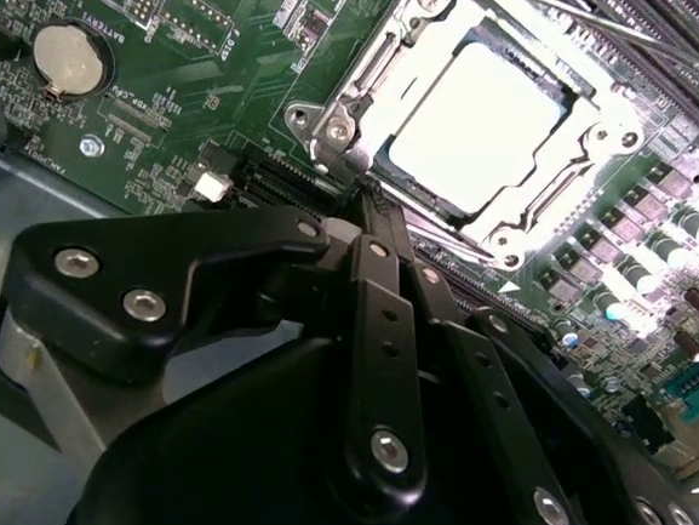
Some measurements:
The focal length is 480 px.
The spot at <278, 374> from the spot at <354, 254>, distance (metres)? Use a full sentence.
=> Taking depth into account, the spot at <278, 374> and the spot at <354, 254> are 0.044 m apart.
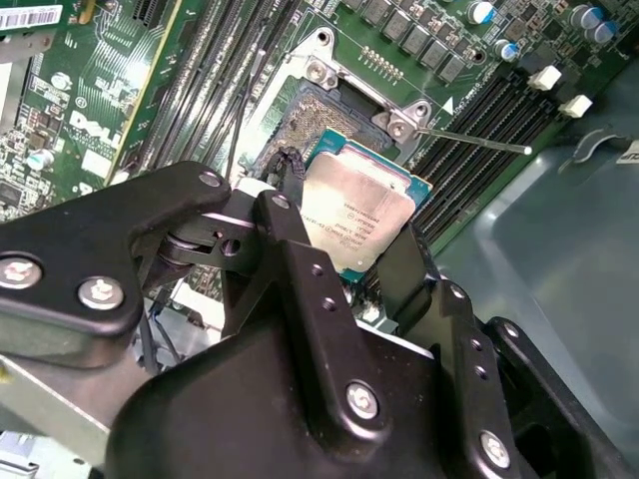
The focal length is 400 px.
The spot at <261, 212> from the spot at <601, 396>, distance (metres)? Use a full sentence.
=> Taking depth into account, the spot at <261, 212> and the spot at <601, 396> are 0.117 m apart.
